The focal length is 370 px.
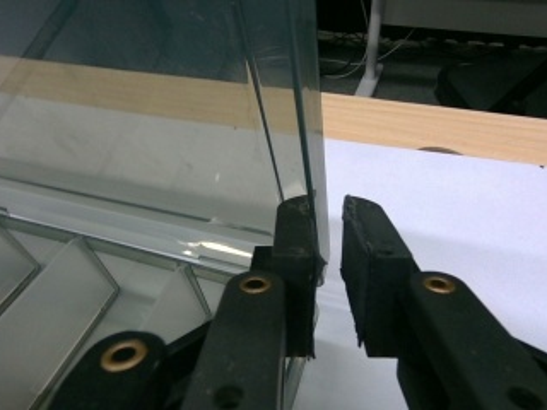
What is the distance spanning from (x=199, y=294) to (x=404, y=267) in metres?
0.09

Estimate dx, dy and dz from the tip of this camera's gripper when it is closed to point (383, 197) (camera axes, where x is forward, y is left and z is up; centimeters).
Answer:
(9.8, -4.8, 1.3)

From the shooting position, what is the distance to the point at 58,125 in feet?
0.42

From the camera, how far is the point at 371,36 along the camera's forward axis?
1.40 metres

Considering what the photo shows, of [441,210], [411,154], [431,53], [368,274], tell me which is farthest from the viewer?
[431,53]

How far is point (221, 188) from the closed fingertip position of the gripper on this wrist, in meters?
0.04

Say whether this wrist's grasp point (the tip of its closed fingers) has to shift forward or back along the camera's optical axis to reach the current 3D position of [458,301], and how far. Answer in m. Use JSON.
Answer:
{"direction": "back", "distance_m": 0.049}

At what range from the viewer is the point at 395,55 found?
170.7 centimetres

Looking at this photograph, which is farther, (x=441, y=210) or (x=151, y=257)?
(x=441, y=210)

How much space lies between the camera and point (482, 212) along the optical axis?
0.19 meters

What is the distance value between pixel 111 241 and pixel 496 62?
0.86 metres

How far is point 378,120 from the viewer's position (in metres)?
0.30

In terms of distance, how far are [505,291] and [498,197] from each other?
61 millimetres

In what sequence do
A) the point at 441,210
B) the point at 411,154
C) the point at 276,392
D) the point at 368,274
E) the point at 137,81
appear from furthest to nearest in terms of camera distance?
the point at 411,154 > the point at 441,210 > the point at 137,81 > the point at 368,274 > the point at 276,392

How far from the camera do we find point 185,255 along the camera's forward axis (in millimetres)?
133

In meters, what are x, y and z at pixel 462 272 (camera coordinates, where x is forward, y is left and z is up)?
(0.171, -0.090, -0.032)

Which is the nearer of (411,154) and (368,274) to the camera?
(368,274)

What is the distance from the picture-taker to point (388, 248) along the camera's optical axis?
7.6cm

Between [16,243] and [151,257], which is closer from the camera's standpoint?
[151,257]

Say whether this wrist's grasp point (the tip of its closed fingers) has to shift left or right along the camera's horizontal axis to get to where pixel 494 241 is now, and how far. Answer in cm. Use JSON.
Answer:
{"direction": "right", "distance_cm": 9.7}

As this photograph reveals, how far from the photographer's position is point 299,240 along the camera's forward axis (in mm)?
80

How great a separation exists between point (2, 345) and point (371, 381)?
133 millimetres

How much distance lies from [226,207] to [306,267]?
6.3cm

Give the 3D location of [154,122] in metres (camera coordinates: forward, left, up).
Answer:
(0.106, 0.033, 0.023)

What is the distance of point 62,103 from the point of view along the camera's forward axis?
4.54 inches

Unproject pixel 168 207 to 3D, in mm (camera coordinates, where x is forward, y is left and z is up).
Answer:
(150, 41, -1)
